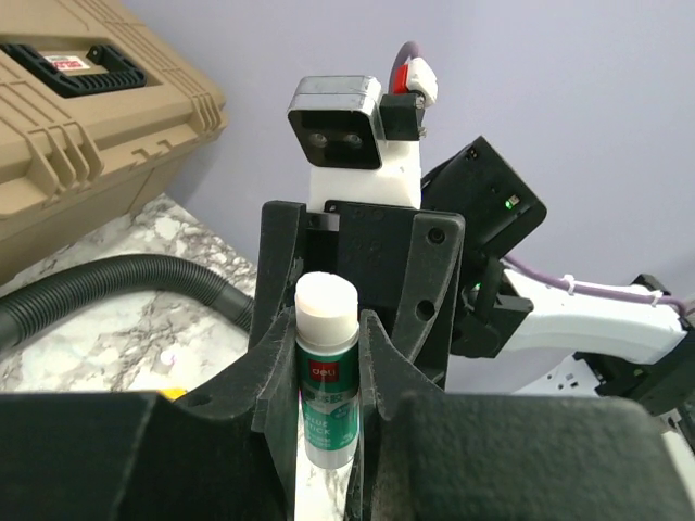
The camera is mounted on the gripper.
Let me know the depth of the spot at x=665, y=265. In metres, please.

It's roughly 0.683 metres from the lens.

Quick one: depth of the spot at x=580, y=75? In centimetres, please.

Approximately 57.9 centimetres.

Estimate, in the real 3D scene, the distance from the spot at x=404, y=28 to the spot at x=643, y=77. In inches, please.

The distance is about 13.0 inches.

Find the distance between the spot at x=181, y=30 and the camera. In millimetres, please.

About 645 millimetres from the camera.

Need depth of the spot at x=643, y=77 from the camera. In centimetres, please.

Roughly 56.7 centimetres.

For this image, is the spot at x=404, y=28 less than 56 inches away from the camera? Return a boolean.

true

